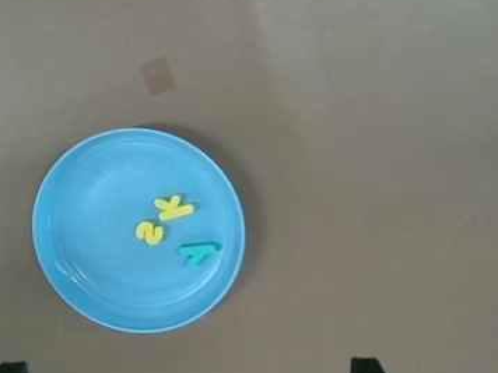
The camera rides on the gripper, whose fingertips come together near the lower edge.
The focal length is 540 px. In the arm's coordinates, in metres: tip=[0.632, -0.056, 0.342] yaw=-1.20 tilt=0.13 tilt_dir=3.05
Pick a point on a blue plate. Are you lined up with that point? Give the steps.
Blue plate: pixel (127, 284)
Where the gripper would land: (238, 154)
Offset right in the picture ~ -0.110 m
Offset up in the picture ~ -0.127 m
Picture right, in the arm's axes = (cos(yaw), sin(yaw)) = (cos(-1.20), sin(-1.20)) = (0.362, -0.932)
Picture up, in the arm's axes = (-sin(yaw), cos(yaw)) = (0.932, 0.362)
Move = offset right * picture right + offset up * picture up = -0.110 * (0.362, -0.932) + (-0.127) * (0.932, 0.362) = (-0.158, 0.057) m
New position = tip + move = (0.632, -0.056) + (-0.158, 0.057) = (0.474, 0.001) m
Distance to move = sqrt((-0.158)**2 + 0.057**2) = 0.168 m
Lined up (within 0.02 m)? 0.168 >= 0.02, so no
